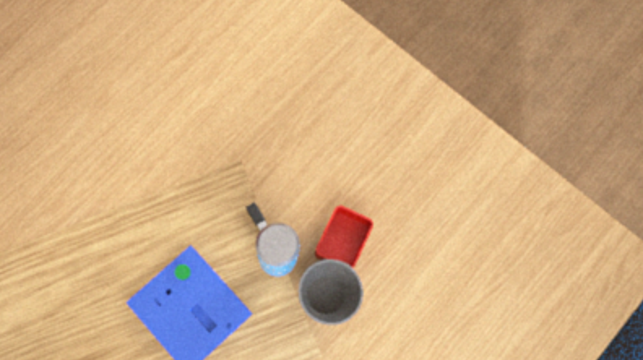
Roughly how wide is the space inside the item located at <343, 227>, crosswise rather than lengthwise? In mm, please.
52 millimetres
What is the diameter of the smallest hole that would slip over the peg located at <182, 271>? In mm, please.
22 millimetres
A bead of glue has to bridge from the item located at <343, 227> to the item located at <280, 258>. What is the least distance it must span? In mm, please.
26 millimetres
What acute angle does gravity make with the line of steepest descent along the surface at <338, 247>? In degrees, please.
90°
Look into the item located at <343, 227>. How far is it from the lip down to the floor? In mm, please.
35 millimetres
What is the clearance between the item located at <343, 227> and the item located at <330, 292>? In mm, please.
8 millimetres
